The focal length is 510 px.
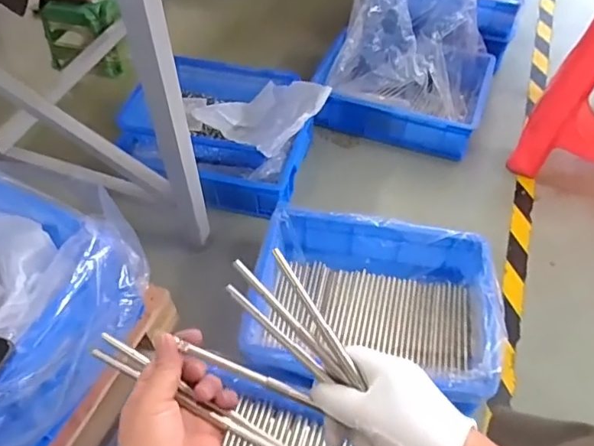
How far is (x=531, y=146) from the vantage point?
1.213 metres

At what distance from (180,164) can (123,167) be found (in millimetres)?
174

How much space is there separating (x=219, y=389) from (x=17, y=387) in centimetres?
27.4

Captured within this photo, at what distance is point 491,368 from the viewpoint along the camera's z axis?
809 mm

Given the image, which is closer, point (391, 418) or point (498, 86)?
point (391, 418)

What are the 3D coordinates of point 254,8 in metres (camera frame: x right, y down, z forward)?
(-0.172, -0.854, 2.035)

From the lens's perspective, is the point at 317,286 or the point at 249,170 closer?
the point at 317,286

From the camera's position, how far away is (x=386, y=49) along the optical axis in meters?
1.295

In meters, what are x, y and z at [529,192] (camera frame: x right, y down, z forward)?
(0.547, -0.072, 1.232)

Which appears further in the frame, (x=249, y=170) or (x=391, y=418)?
(x=249, y=170)

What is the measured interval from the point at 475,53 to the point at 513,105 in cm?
27.7

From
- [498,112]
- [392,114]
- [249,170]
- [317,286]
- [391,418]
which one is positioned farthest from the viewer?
[498,112]

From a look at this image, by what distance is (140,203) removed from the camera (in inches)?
41.55

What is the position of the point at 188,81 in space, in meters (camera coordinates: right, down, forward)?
(-0.262, -0.341, 1.222)

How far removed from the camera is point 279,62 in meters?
1.693

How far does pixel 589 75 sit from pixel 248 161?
72.8 cm

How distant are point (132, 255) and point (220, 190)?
48.3 centimetres

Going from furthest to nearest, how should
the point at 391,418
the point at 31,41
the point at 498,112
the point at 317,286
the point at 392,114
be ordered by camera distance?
the point at 31,41 > the point at 498,112 > the point at 392,114 > the point at 317,286 > the point at 391,418

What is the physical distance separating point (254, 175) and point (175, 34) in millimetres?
911

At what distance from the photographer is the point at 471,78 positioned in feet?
4.604

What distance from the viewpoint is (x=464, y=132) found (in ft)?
4.040

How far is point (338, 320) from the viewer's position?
948 millimetres

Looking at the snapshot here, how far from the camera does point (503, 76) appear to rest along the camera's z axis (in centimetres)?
159.7
